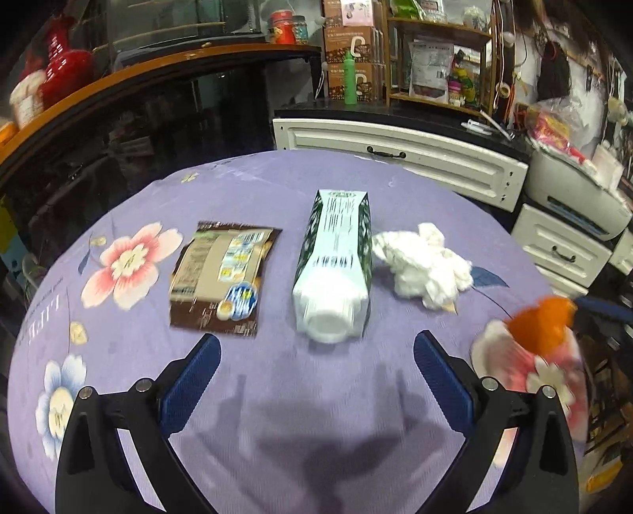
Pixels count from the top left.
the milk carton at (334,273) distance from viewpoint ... 14.3 cm
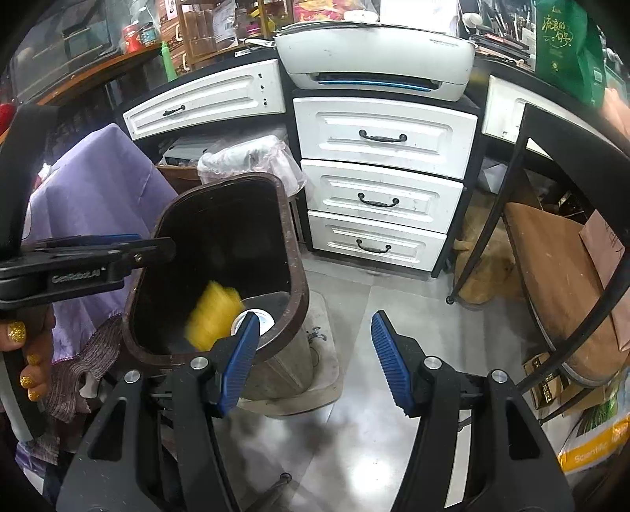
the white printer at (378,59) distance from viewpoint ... 33.9 cm
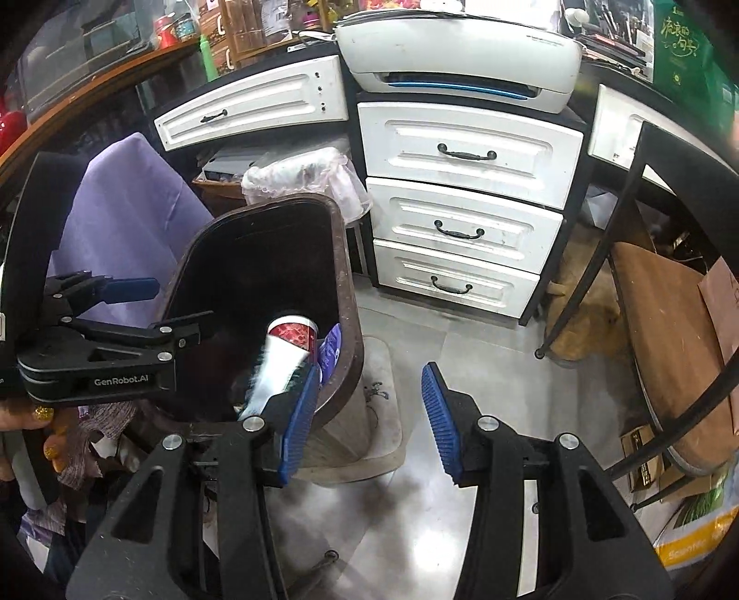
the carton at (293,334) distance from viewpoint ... 40.7 cm
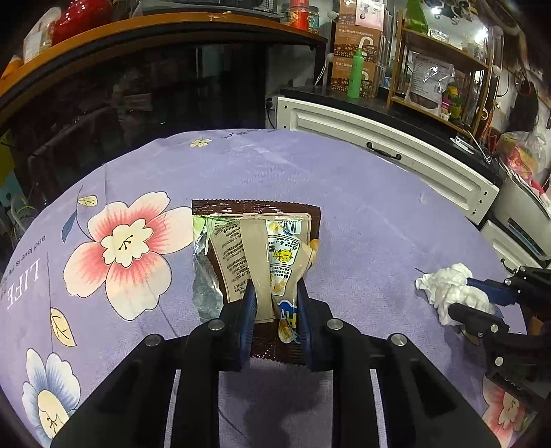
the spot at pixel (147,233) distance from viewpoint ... 18.2 cm
